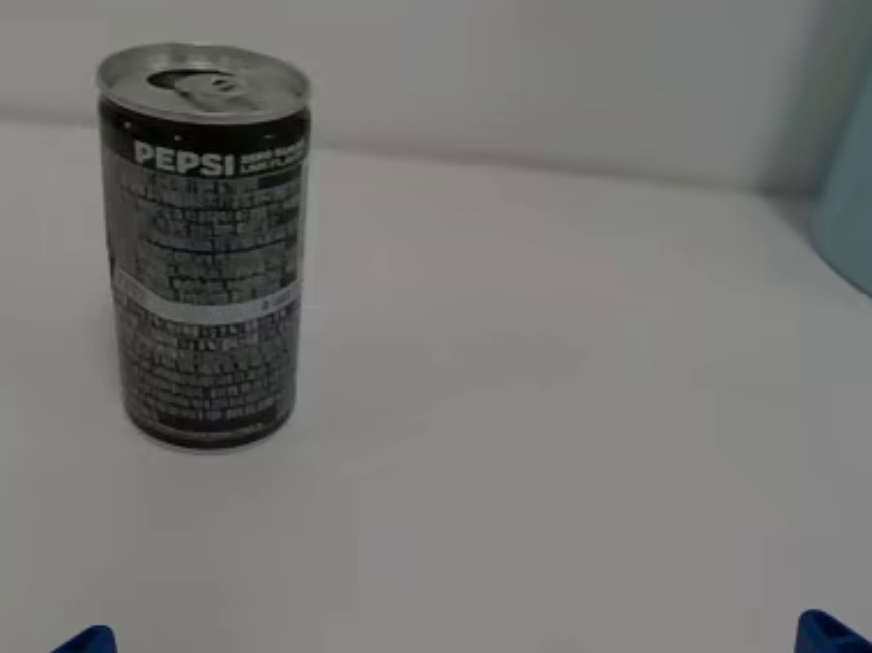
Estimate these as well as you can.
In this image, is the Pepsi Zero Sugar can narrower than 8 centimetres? yes
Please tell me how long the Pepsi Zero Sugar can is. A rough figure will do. 11 centimetres or so.
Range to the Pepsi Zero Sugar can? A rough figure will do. About 21 centimetres.
